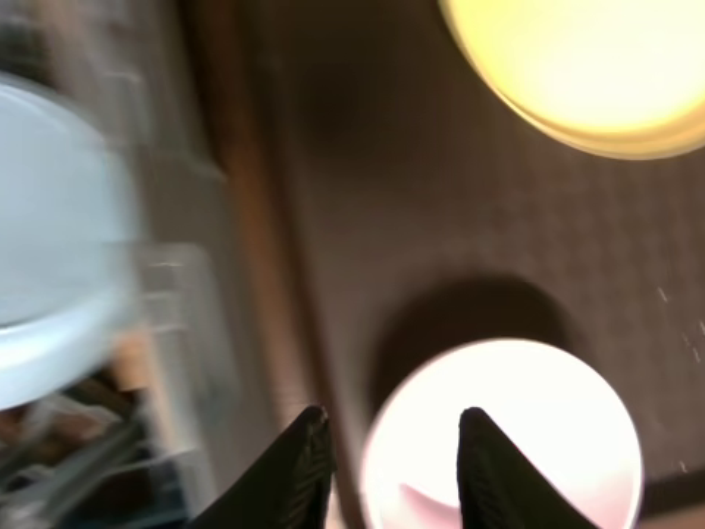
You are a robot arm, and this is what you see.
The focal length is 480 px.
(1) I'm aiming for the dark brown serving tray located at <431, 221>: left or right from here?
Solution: right
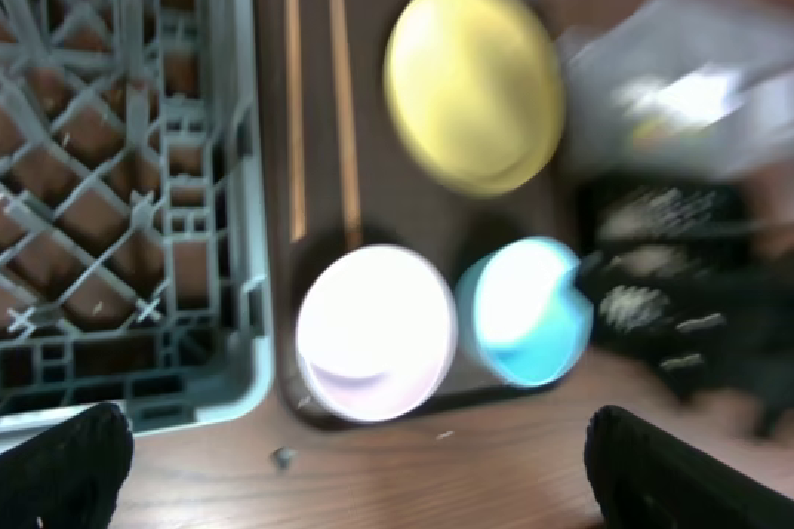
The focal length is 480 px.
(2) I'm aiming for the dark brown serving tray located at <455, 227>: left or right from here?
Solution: right
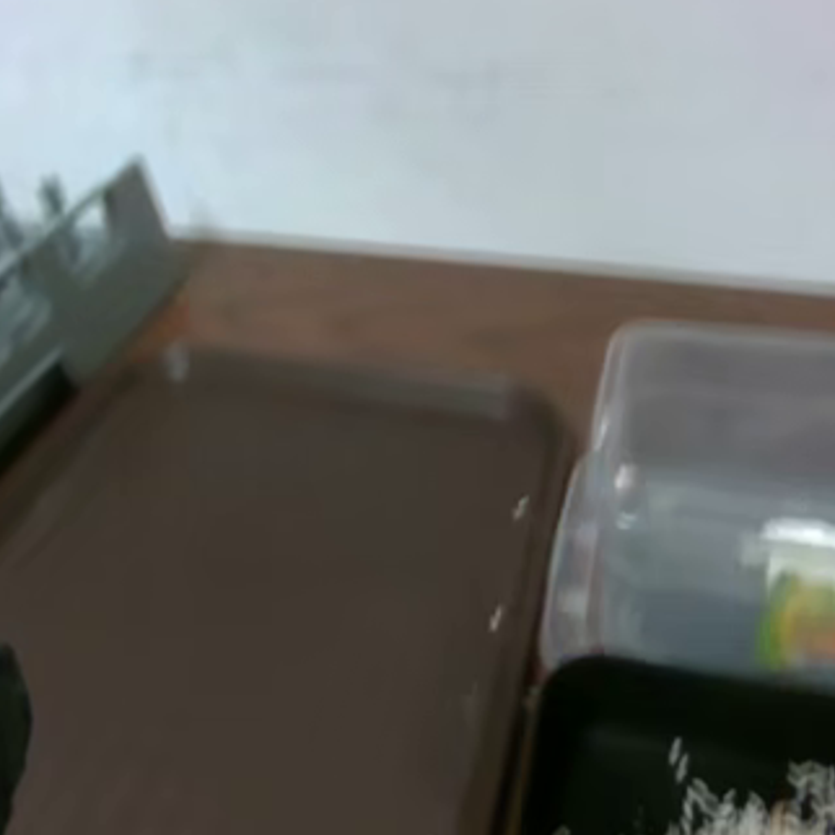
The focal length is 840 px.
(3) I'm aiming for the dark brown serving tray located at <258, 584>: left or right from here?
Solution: left
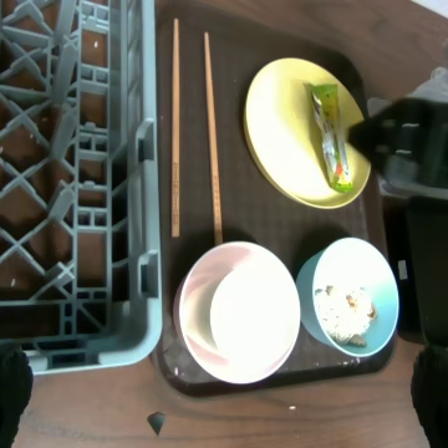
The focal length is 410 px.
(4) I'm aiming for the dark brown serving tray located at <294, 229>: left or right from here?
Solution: right
